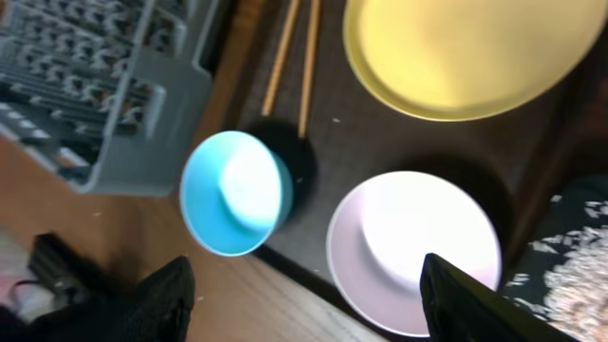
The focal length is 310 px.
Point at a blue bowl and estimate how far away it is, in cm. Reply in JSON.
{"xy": [237, 185], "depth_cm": 34.5}
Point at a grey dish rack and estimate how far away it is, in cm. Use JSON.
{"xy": [106, 58], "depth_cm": 44.1}
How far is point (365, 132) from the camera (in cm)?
29.0
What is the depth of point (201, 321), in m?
0.36
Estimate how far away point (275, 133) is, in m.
0.33
